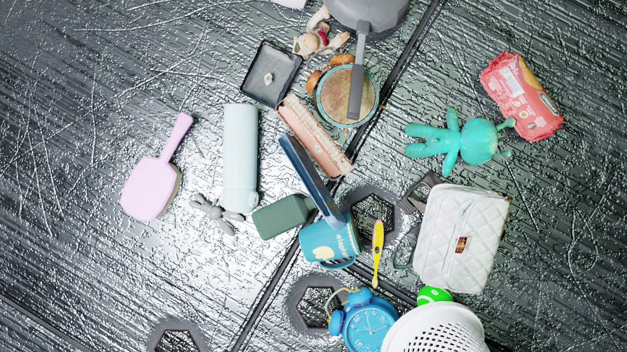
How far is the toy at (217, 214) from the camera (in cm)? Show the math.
Edge pixels: (189, 202), (234, 233)
Real size across the view ≈ 10.9 cm
Size in the image = √((234 − 189)² + (233 − 202)²) = 55 px
Focal length ≈ 450 px
Depth = focal length × real size / size in the image = 450 × 10.9 / 55 = 89.2 cm
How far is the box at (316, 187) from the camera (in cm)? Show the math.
Edge pixels: (284, 133), (340, 228)
Real size across the view ≈ 20.2 cm
Size in the image = √((340 − 284)² + (228 − 133)²) = 110 px
Depth = focal length × real size / size in the image = 450 × 20.2 / 110 = 82.6 cm
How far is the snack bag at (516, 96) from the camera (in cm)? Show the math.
Edge pixels: (493, 58), (549, 137)
Real size across the view ≈ 17.3 cm
Size in the image = √((549 − 493)² + (137 − 58)²) = 97 px
Depth = focal length × real size / size in the image = 450 × 17.3 / 97 = 80.3 cm
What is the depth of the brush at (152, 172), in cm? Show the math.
Edge pixels: (191, 115), (134, 218)
Real size across the view ≈ 23.3 cm
Size in the image = √((191 − 134)² + (218 − 115)²) = 118 px
Depth = focal length × real size / size in the image = 450 × 23.3 / 118 = 88.9 cm
